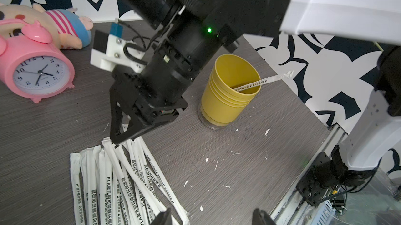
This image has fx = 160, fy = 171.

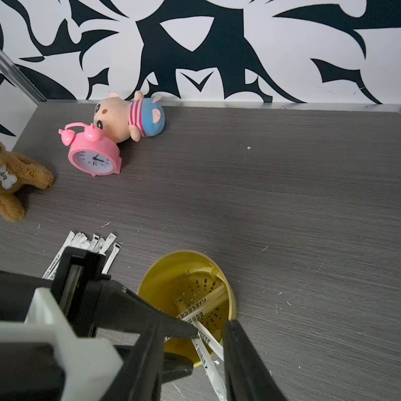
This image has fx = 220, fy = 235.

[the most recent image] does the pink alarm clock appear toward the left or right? Left
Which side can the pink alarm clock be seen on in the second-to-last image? Left
